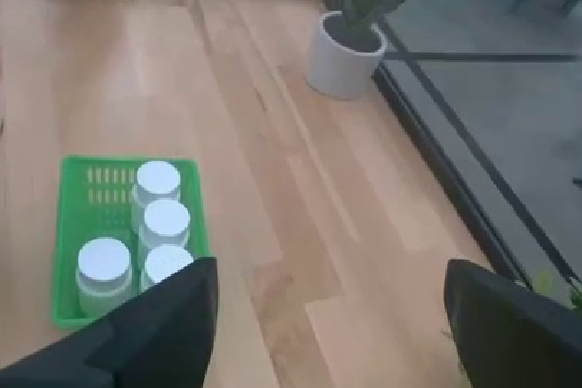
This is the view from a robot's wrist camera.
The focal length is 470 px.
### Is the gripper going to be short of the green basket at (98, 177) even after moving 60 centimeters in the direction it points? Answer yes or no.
no

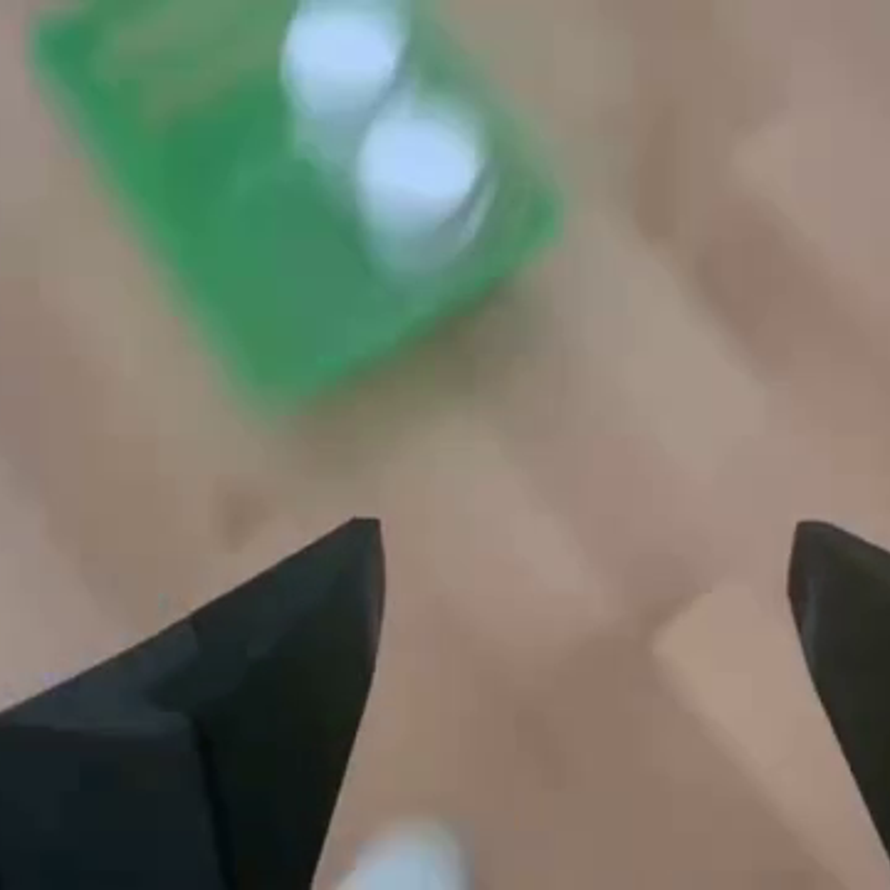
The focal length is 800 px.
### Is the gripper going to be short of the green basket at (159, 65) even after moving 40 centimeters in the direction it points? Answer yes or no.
no

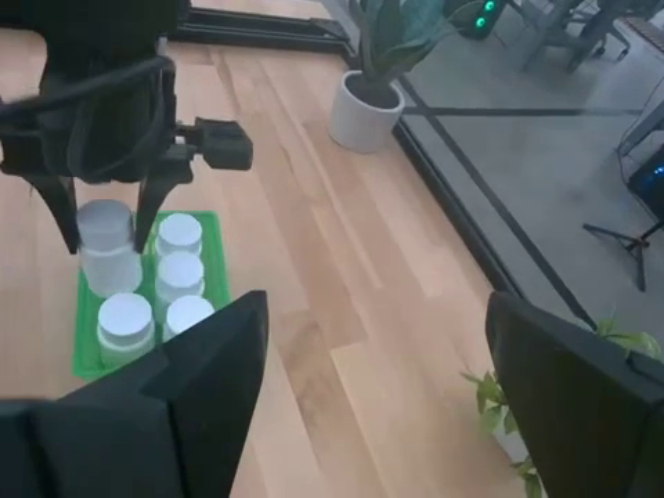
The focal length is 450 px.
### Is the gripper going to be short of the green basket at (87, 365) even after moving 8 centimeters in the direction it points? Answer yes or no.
yes

